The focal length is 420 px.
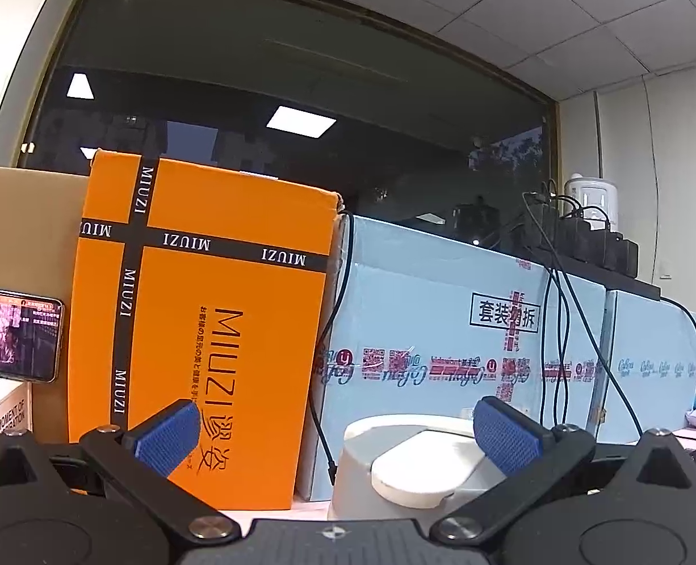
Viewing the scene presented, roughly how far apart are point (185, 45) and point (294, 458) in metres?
2.367

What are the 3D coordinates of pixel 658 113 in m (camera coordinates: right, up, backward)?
(1.940, 1.077, -1.979)

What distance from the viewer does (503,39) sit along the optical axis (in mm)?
2199

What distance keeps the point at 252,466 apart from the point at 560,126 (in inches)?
127.66

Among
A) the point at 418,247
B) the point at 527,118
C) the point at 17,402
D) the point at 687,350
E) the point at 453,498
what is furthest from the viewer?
the point at 527,118

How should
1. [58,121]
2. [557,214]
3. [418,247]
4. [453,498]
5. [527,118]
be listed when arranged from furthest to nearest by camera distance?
[527,118] → [58,121] → [557,214] → [418,247] → [453,498]

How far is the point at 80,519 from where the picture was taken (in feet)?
0.174

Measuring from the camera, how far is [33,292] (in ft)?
0.996

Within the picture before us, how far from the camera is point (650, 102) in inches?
79.86

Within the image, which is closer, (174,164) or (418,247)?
(174,164)

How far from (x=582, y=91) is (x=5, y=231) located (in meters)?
3.250

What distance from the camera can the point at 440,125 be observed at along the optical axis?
8.909 ft

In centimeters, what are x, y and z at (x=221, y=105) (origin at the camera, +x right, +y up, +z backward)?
(-72.9, 104.4, -227.2)

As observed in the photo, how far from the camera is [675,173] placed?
6.200 ft

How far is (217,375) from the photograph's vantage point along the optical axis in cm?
31.4

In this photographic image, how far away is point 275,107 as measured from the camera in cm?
244.9

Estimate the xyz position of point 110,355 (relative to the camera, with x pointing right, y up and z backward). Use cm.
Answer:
(-17.6, -5.3, -28.0)

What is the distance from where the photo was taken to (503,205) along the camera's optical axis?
2.924 m

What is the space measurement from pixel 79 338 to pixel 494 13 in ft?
8.285

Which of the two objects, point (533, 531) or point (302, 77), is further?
point (302, 77)

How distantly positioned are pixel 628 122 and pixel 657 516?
9.879 ft

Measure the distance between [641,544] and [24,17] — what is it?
216.1cm

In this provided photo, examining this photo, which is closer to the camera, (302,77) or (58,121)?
(58,121)
